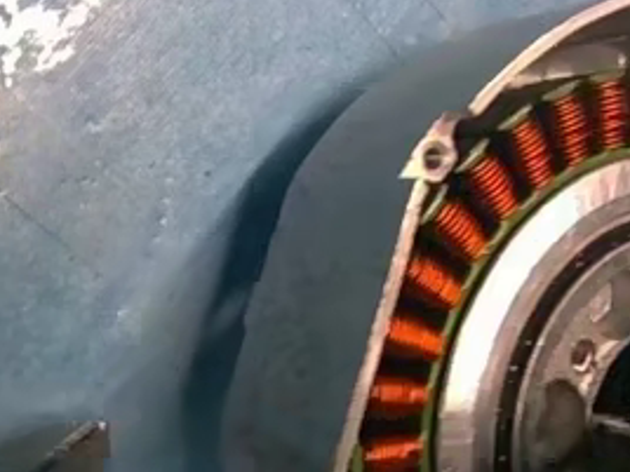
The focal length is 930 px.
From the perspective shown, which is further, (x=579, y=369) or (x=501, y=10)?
(x=501, y=10)

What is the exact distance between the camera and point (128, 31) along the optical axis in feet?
0.37

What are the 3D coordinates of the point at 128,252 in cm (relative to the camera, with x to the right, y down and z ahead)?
(-2.3, 0.2, 11.3)

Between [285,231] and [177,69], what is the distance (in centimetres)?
2.4

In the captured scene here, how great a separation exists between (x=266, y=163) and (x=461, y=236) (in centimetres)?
3.2

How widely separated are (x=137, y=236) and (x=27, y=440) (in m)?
0.03

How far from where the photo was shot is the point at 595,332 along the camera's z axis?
111 millimetres

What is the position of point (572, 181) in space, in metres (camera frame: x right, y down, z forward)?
(0.029, -0.006, 0.107)

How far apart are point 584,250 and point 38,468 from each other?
0.06 m

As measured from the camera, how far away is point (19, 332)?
0.11m

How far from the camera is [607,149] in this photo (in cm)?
11.0

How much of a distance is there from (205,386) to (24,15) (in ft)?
0.17

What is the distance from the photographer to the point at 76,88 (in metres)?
0.11

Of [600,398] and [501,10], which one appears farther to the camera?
[501,10]

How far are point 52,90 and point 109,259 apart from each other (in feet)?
0.07

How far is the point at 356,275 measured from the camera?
0.10 metres

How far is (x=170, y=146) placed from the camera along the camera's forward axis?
116mm

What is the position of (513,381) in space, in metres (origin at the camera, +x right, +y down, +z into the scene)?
(0.022, 0.017, 0.105)

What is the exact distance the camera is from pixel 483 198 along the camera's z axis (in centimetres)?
10.3

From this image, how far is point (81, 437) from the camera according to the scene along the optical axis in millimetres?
96
